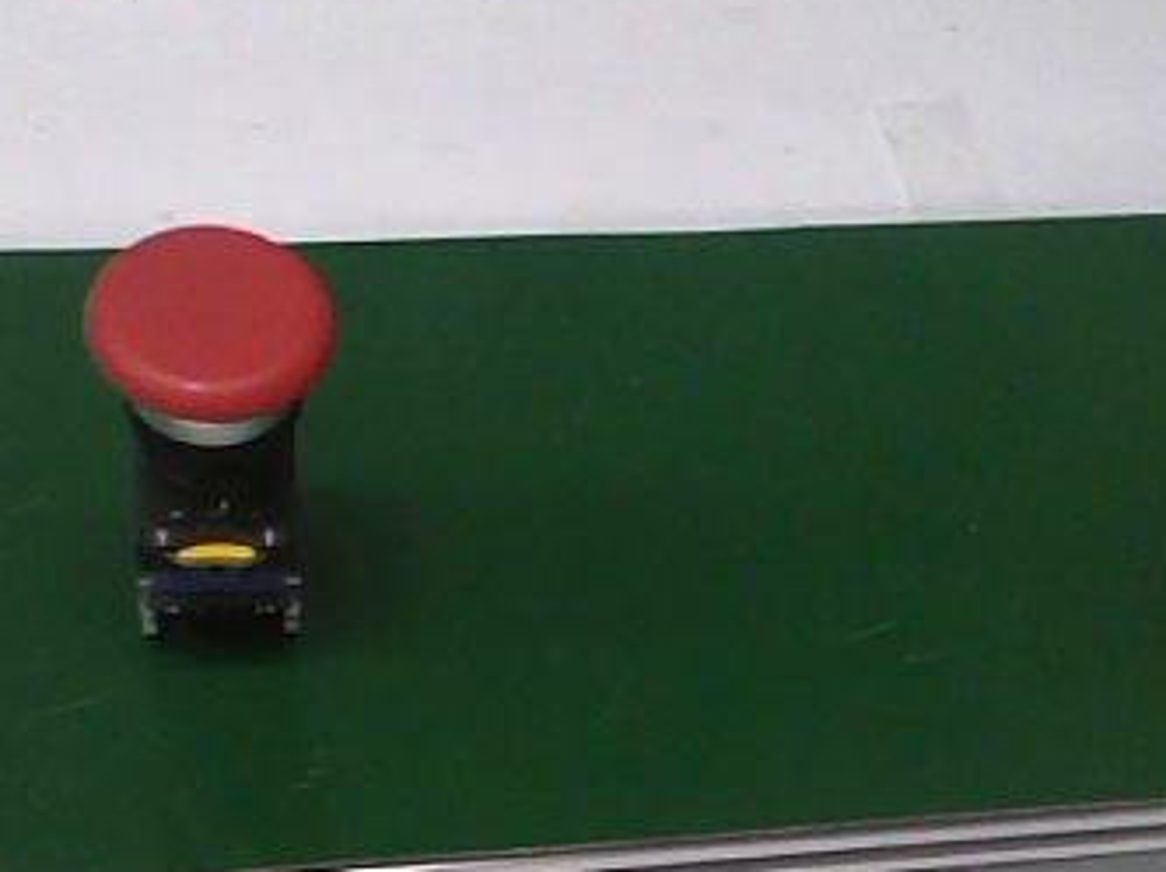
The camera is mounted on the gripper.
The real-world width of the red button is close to 3.8 cm.
